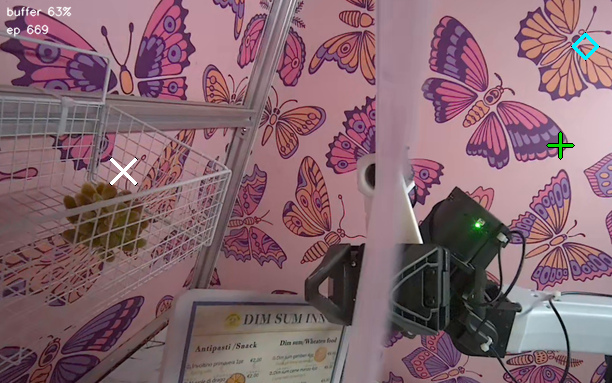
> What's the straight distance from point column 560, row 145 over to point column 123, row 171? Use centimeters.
73.7 centimetres
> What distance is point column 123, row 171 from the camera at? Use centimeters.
52.9 centimetres
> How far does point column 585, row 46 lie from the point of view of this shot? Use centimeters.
64.2 centimetres
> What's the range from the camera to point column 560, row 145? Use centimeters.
67.1 centimetres
